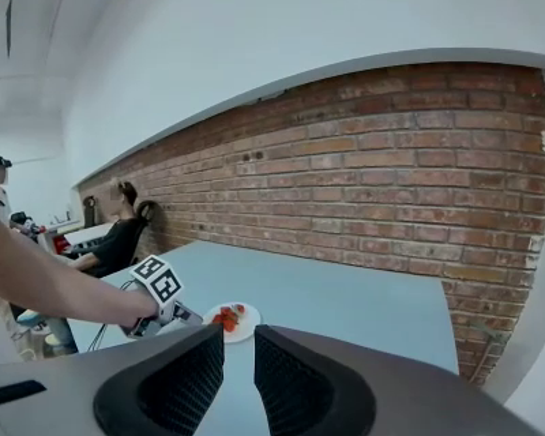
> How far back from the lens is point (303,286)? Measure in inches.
roughly 25.2 inches
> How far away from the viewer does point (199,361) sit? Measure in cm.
roughly 7.9 centimeters
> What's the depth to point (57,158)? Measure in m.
roughly 2.389 meters
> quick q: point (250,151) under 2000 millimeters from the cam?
yep
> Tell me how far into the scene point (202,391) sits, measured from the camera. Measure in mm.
roughly 77 millimeters
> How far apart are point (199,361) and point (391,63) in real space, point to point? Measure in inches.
roughly 29.6 inches
